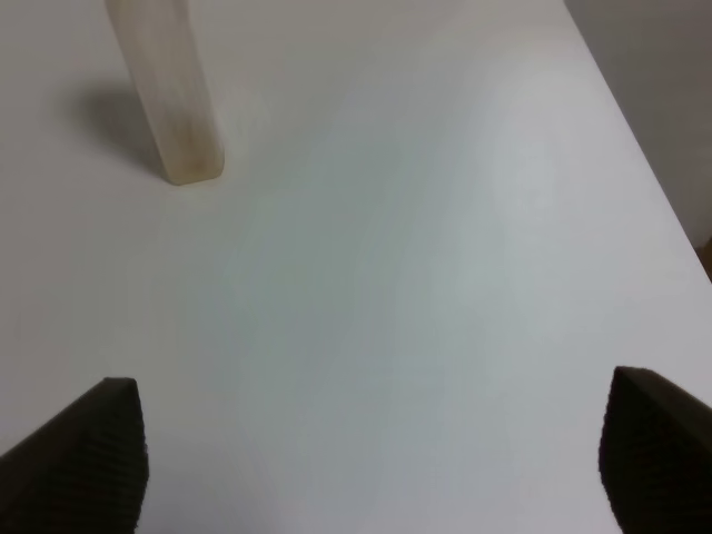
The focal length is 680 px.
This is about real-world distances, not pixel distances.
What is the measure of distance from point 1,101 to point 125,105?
7.9cm

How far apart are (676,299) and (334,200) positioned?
207 mm

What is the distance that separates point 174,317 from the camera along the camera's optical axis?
1.184ft

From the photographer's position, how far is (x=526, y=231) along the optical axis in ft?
1.360

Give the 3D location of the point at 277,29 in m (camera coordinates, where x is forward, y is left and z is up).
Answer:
(0.530, 0.063, 0.185)

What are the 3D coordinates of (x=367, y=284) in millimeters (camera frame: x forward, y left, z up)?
(384, -5, -9)

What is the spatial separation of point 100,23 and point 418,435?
39.4cm

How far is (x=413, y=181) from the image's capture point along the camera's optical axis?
436 millimetres

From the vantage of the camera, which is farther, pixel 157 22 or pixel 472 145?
pixel 472 145

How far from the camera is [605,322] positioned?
0.376m

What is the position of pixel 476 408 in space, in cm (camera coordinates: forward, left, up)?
(34.0, -5.9, -7.1)

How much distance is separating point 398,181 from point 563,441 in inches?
7.43

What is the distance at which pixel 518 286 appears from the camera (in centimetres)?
38.9

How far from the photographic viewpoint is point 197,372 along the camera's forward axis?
1.123 feet

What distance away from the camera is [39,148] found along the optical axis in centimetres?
42.9

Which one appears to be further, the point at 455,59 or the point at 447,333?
the point at 455,59

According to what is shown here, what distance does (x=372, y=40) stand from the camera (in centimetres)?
52.7

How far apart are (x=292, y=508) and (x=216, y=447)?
0.152 feet

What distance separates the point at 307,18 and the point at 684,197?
642mm

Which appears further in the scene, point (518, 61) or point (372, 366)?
point (518, 61)

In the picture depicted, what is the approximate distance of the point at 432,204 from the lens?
1.395 ft
